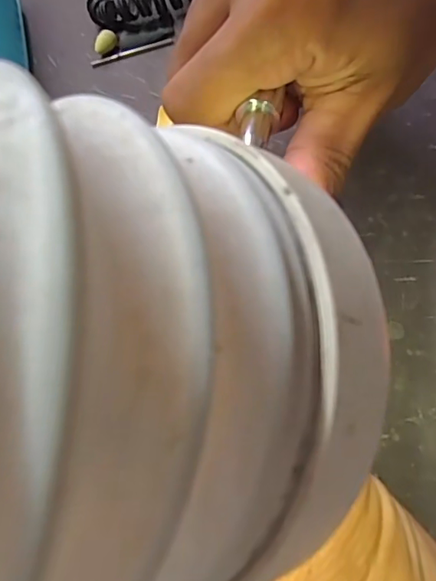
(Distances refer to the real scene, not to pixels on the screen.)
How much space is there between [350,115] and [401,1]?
36 millimetres

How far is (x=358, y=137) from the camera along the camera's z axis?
141 mm

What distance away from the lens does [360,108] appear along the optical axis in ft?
0.47

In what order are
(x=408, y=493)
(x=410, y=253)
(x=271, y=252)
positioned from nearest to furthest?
(x=271, y=252), (x=408, y=493), (x=410, y=253)

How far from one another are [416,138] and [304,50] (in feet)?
0.37

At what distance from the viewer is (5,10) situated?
0.26m

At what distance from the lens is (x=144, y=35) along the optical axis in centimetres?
26.6

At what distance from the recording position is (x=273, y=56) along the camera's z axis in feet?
0.42

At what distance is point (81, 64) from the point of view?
10.49 inches

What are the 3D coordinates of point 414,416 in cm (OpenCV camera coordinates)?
(6.5, 4.0, 17.5)

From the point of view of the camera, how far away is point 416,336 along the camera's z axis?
185mm

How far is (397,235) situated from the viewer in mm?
201

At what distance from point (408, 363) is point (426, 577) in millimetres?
88

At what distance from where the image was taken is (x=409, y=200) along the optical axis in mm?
206

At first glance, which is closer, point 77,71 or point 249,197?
point 249,197

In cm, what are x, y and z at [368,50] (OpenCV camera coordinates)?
(4.3, -6.8, 13.3)

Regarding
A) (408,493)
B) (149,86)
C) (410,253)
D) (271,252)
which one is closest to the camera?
(271,252)

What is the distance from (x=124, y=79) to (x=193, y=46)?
0.12m

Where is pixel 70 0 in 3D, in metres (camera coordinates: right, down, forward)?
(-0.088, -0.173, 0.289)

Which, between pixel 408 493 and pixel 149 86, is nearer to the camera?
pixel 408 493

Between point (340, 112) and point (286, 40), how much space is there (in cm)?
2.9

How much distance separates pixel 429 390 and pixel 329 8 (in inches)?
5.00

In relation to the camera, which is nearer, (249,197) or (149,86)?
(249,197)
